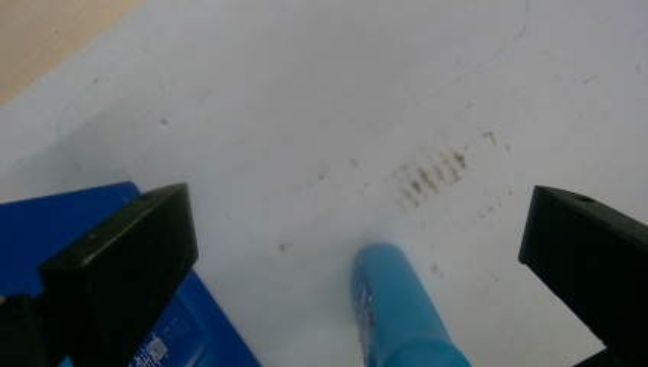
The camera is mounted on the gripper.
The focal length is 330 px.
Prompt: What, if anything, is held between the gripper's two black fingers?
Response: Nothing, the gripper is open

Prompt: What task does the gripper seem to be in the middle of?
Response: Probably reaching to grasp a blue object

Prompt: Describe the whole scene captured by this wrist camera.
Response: Two dark gripper fingers stand apart over a scuffed white surface with brownish marks. A rounded light blue object pokes in from the bottom edge, and a darker blue item with some white printed characters lies at the lower left. A strip of light wood-coloured surface shows in the top left corner.

Prompt: Order the blue box at pixel [83, 222] and the blue bottle at pixel [396, 311] by distance to the camera: which is closest?
Response: the blue bottle

Prompt: distance camera the surface at [509, 214]
I need it in inches.
Response: 12.0 inches

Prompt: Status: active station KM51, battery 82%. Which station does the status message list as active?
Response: The active station is KM51.

